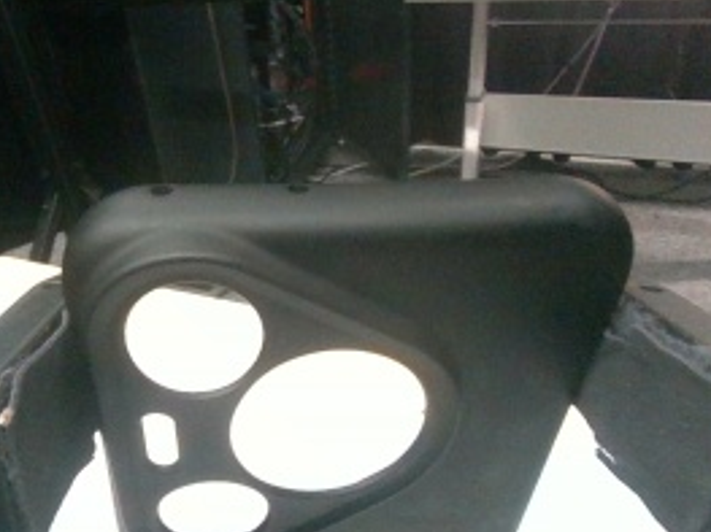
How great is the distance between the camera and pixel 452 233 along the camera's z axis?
0.08 metres

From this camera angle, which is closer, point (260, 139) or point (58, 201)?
point (58, 201)

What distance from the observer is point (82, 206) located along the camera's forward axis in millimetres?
1541

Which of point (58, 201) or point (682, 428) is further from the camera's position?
point (58, 201)

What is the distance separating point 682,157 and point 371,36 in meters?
0.88

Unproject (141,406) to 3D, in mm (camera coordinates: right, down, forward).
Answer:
(-30, 20, 80)

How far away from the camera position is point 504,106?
1.64 m

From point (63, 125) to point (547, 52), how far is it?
1.31 m

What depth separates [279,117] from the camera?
1.84 meters

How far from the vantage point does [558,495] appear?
1.166 ft

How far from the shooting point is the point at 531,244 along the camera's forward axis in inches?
3.18

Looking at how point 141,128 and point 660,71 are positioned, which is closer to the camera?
point 141,128

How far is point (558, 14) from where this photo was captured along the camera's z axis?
1.59 metres

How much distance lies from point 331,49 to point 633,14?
2.978ft

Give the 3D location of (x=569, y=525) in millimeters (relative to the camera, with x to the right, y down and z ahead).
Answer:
(116, 143, 338)

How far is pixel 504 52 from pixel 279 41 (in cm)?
73.2

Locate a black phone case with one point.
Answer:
(344, 403)

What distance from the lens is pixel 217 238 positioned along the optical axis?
0.07 metres
